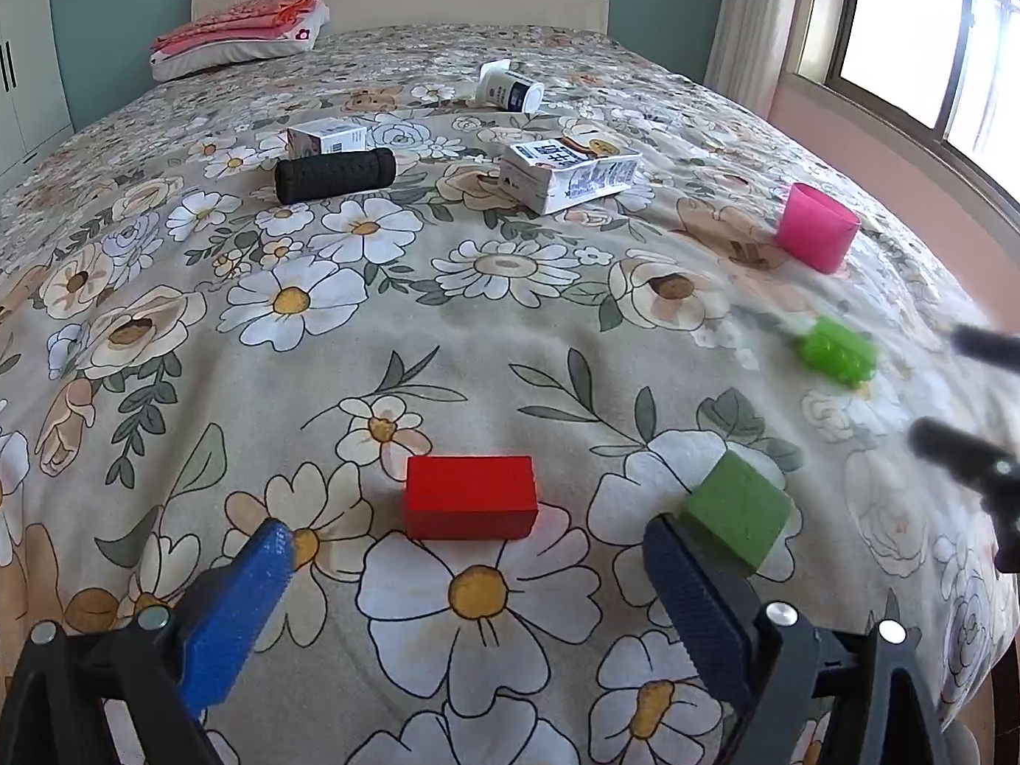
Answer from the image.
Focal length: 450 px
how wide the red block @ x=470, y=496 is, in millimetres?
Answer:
about 26 millimetres
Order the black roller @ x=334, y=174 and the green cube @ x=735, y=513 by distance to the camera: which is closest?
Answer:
the green cube
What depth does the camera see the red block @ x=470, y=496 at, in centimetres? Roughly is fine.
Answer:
about 13 centimetres
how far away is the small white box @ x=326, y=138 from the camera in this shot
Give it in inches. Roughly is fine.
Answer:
about 11 inches
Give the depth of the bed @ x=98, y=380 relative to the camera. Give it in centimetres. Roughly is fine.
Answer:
about 18 centimetres
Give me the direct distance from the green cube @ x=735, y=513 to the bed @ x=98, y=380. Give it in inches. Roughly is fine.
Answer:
about 11 inches
